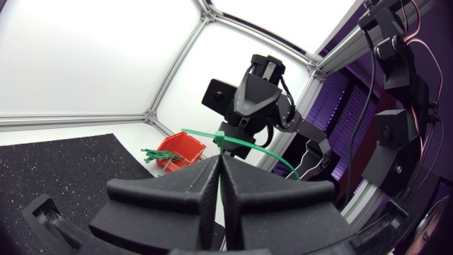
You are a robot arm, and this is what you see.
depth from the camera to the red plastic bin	77.3 centimetres
